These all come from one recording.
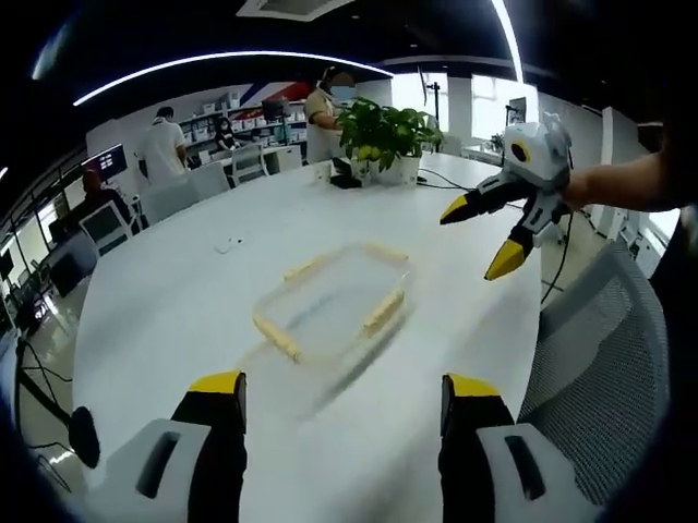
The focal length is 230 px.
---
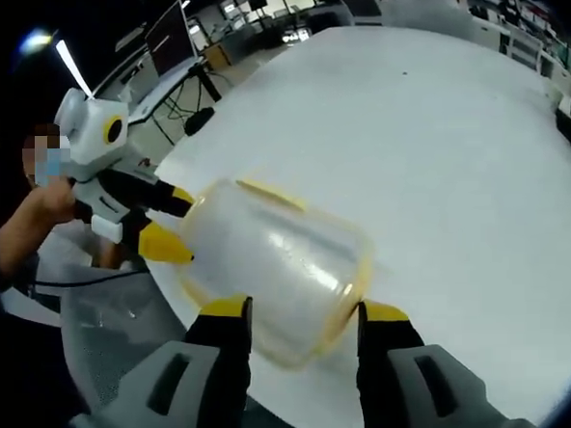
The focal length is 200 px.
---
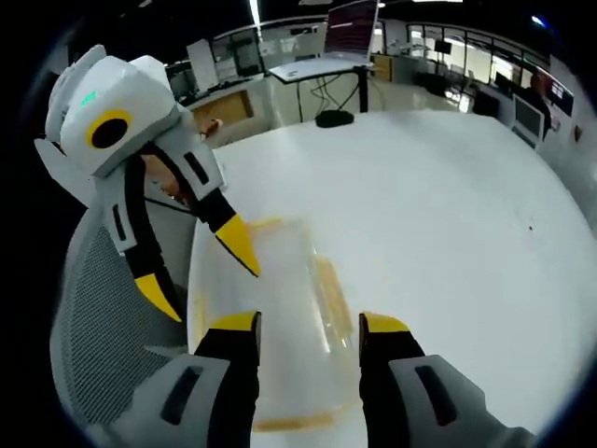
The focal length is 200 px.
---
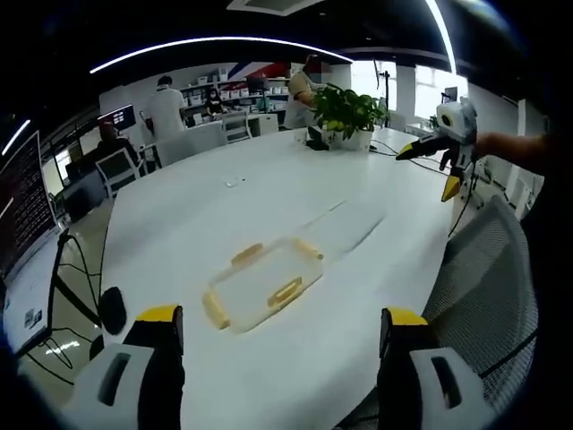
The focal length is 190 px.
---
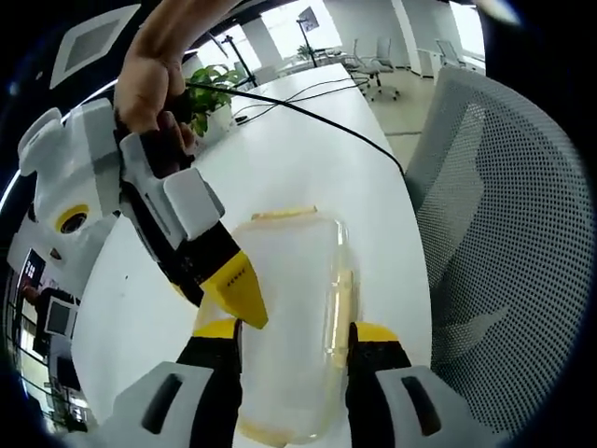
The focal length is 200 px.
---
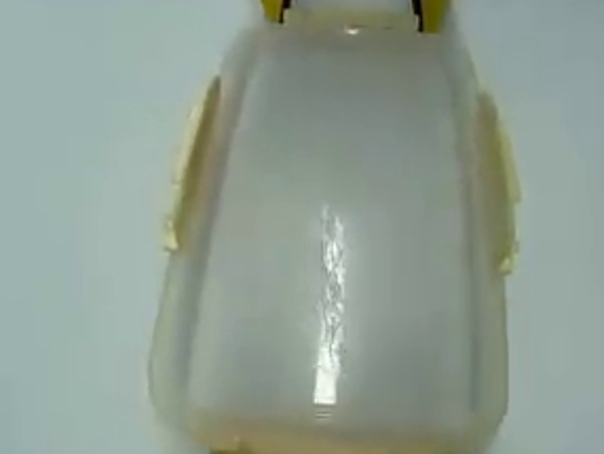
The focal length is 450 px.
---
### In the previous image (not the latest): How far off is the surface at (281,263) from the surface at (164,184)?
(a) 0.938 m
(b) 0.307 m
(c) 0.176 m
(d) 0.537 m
c

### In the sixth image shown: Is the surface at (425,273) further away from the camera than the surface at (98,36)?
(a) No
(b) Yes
a

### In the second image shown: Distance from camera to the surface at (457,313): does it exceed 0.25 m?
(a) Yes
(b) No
b

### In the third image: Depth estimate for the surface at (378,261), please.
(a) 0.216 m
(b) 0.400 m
a

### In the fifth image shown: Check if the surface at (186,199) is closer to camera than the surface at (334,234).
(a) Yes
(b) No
a

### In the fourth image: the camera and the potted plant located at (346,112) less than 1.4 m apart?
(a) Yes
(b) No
a

